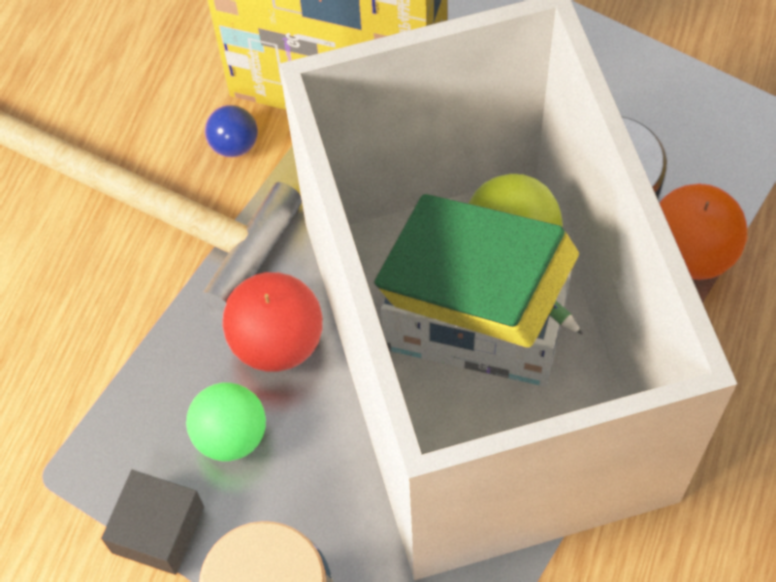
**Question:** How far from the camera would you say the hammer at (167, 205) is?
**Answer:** roughly 1131 mm

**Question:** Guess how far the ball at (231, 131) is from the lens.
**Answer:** roughly 1144 mm

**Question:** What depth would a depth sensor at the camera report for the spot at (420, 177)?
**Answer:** roughly 1111 mm

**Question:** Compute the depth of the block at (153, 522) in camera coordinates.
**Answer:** roughly 1002 mm

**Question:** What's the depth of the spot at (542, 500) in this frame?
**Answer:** roughly 934 mm

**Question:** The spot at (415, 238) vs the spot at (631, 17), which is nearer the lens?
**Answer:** the spot at (415, 238)

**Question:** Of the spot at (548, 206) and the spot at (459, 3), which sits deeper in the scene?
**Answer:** the spot at (459, 3)

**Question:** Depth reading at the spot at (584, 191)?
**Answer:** roughly 1022 mm

